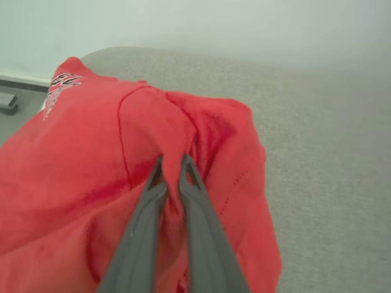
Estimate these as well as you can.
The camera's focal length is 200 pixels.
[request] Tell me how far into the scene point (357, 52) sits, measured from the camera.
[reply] 38 cm
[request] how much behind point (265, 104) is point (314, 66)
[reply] 16 cm
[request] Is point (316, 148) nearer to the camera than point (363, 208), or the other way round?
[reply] point (363, 208)
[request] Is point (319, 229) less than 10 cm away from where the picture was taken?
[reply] no
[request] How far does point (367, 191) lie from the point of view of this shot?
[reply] 21 cm
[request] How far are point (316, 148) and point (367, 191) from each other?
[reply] 6 cm
